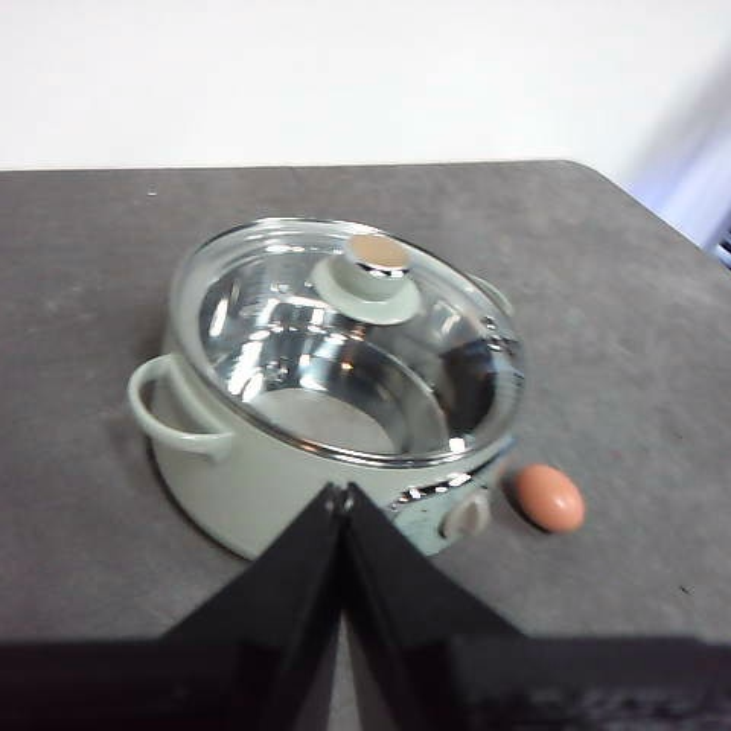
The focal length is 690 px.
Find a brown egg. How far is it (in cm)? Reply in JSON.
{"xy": [550, 498], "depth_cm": 52.5}
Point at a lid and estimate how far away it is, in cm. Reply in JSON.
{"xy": [347, 338], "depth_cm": 54.2}
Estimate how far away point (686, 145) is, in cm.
128.6
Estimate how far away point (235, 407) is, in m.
0.368
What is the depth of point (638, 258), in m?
0.931
